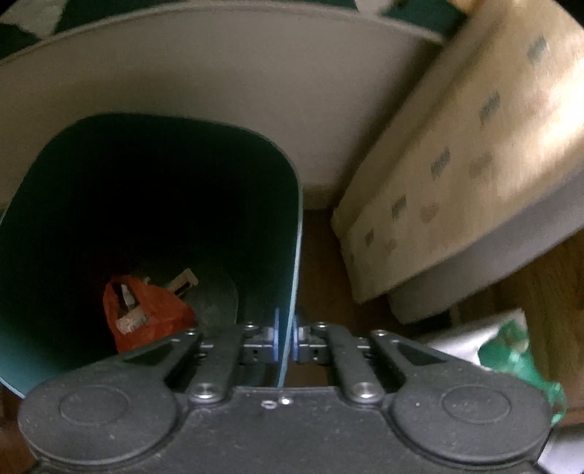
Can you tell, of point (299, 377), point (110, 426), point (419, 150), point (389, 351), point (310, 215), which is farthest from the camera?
point (310, 215)

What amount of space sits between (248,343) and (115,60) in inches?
10.85

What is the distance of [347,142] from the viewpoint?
383 mm

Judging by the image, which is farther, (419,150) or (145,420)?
(419,150)

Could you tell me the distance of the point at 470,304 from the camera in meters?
0.384

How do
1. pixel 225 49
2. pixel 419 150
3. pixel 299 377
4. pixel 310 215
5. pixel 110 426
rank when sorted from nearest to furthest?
pixel 110 426
pixel 225 49
pixel 419 150
pixel 299 377
pixel 310 215

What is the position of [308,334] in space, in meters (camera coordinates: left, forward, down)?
(-0.006, 0.101, 0.034)

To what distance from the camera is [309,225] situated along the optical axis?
0.543 m

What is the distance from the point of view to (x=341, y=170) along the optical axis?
0.445 m

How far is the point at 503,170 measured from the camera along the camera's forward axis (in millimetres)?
190

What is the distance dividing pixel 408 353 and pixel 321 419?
0.040 m

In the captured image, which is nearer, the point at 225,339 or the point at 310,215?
the point at 225,339

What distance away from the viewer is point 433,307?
1.321 ft

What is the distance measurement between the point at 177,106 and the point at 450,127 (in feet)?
0.981

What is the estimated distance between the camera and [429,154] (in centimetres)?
26.8

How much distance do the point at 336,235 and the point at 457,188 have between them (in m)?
0.314

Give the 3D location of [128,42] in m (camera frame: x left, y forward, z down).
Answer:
(0.150, 0.160, -0.186)

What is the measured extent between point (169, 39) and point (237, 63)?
0.251ft

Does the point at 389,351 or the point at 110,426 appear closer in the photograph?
the point at 110,426

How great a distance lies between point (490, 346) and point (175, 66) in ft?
1.532

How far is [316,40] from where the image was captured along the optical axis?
0.212 metres

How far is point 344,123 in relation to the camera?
34.3cm

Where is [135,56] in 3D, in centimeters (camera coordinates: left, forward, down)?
(15.0, 17.9, -18.1)
